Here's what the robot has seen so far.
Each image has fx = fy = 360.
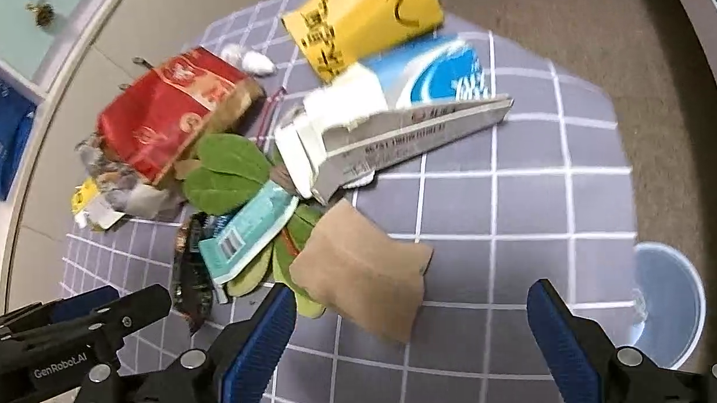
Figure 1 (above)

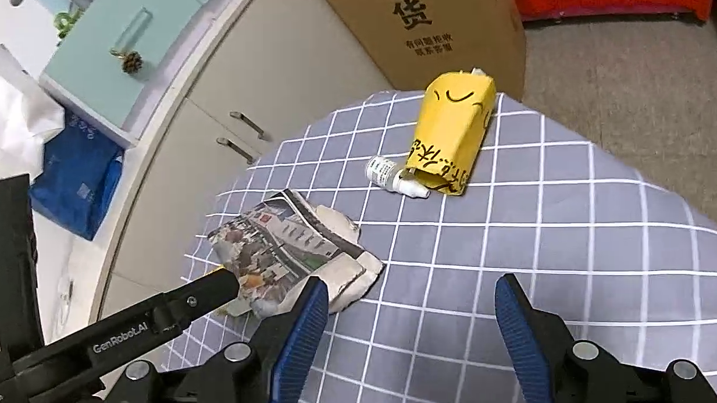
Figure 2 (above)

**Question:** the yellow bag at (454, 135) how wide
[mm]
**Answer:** That'd be about 54 mm.

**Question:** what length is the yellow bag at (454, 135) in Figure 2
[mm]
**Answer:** 99 mm, roughly.

